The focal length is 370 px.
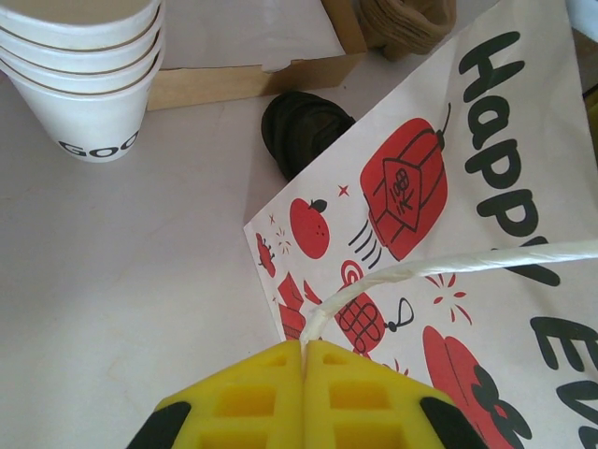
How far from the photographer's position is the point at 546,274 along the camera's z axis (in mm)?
109

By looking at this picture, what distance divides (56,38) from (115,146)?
0.398 ft

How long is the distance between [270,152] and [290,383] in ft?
0.965

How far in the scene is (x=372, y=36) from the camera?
1.332ft

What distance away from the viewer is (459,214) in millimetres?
141

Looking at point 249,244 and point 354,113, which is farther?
point 354,113

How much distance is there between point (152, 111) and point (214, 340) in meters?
0.197

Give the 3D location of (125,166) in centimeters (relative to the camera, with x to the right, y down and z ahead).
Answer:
(-13.8, -4.6, 29.1)

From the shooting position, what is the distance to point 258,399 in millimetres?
72

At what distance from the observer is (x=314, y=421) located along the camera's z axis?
0.058 metres

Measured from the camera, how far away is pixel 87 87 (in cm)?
18.0

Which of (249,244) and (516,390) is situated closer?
(516,390)

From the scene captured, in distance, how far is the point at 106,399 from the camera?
0.804ft

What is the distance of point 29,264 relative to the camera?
0.248 m

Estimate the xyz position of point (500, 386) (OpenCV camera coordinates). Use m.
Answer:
(0.069, 0.056, 0.126)

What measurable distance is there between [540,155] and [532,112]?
0.044 feet

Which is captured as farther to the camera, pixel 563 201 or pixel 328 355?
pixel 563 201

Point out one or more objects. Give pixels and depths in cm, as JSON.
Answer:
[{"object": "tabletop", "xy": [121, 281], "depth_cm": 26.8}]
